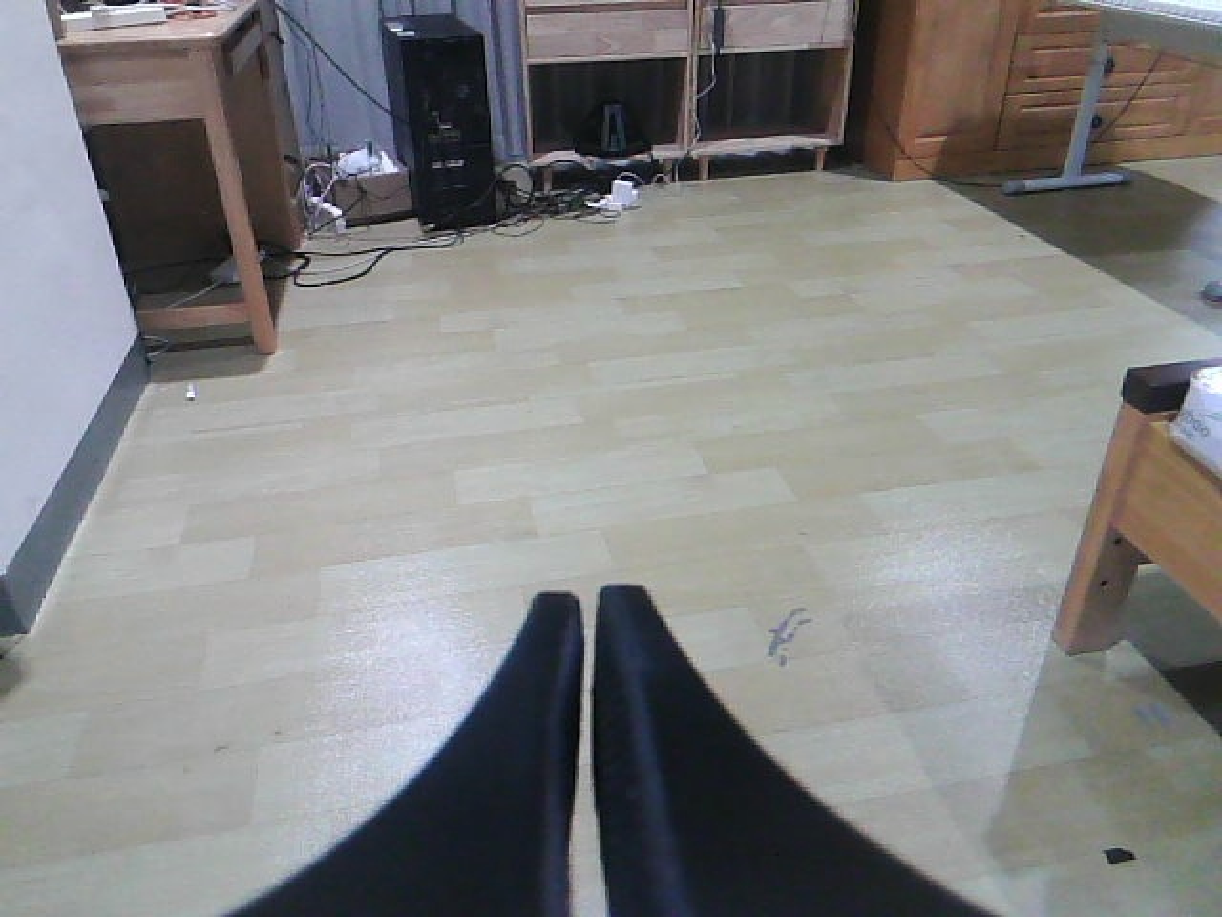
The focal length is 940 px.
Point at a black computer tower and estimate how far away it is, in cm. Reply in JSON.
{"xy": [434, 94], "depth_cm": 286.3}
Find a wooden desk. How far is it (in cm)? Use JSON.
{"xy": [182, 94], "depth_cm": 198.9}
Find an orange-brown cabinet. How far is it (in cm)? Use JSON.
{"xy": [955, 85], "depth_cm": 324.4}
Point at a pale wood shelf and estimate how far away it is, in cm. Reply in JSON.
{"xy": [688, 67], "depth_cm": 326.4}
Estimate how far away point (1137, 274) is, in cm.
258.8
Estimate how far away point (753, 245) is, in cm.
288.0
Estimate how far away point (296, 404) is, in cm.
206.9
